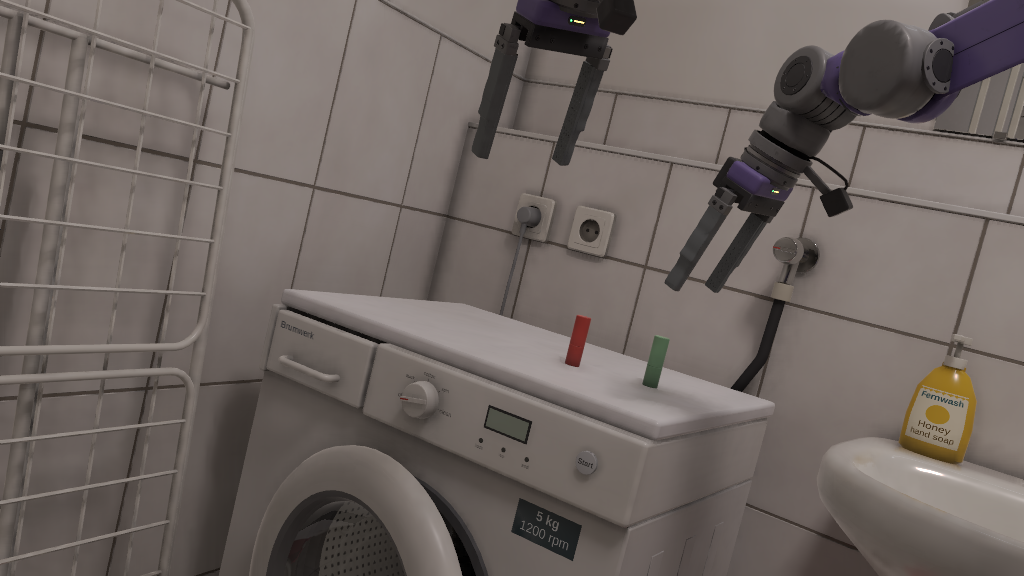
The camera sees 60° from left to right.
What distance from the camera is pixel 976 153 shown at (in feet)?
4.666

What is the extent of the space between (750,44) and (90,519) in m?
1.358

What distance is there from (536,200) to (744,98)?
432 millimetres

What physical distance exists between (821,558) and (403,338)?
729 millimetres

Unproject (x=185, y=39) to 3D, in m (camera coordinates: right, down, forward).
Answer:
(-0.427, -0.325, 1.158)

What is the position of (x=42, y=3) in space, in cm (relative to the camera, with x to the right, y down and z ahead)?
(-52.2, -31.6, 98.4)

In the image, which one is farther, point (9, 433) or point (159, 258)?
point (159, 258)

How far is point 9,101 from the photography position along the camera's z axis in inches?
34.46

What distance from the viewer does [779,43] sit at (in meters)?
1.623

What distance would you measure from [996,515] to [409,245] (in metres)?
1.077

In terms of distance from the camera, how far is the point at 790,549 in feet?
4.488

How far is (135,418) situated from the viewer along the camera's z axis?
4.074 feet

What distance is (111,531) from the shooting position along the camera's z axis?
49.39 inches

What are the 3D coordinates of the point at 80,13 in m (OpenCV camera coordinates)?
(-0.500, -0.318, 1.025)

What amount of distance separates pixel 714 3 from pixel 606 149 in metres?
0.381

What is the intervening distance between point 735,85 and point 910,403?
2.338ft

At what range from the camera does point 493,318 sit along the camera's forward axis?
59.63 inches

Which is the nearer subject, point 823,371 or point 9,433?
point 9,433

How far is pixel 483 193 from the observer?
1.760 meters

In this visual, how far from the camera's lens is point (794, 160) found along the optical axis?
2.946 ft

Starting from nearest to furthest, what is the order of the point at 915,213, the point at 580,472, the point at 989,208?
the point at 580,472
the point at 915,213
the point at 989,208

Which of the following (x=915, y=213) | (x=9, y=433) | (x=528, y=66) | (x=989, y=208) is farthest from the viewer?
(x=528, y=66)
